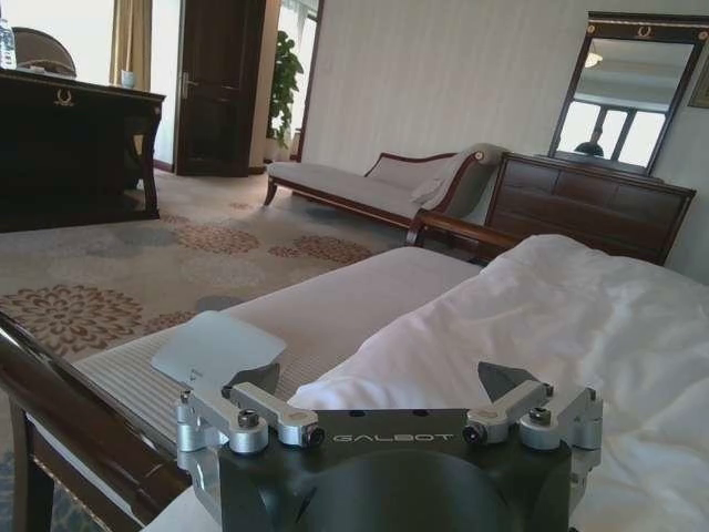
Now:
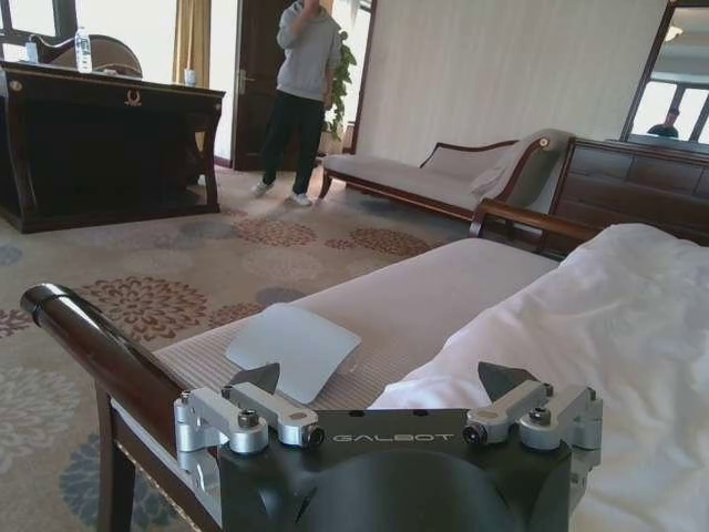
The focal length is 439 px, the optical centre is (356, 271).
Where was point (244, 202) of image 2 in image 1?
[185, 208]
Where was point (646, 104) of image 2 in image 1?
[571, 123]
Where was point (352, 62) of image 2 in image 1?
[299, 70]
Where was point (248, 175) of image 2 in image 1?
[191, 181]
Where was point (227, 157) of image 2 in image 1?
[169, 162]
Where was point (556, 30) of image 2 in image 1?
[491, 51]
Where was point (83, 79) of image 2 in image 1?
[7, 76]
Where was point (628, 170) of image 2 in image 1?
[555, 184]
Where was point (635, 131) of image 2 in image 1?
[561, 148]
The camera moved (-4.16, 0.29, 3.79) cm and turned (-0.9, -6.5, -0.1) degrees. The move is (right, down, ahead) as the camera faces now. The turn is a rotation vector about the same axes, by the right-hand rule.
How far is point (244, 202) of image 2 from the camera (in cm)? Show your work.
Same point in image 1: (185, 208)
Lens distortion: small
Corrected for the turn = (185, 208) rotated by (0.9, 6.5, 0.1) degrees = (240, 203)
Parallax in x = 240 − 244 = -4 px, too small to triangulate
Estimated depth ≈ 338.1 cm
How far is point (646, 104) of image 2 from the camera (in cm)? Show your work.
Same point in image 1: (571, 123)
Lens distortion: small
Corrected for the turn = (571, 123) rotated by (0.9, 6.5, 0.1) degrees = (638, 106)
Parallax in x = 638 − 646 = -8 px, too small to triangulate
Estimated depth ≈ 293.7 cm
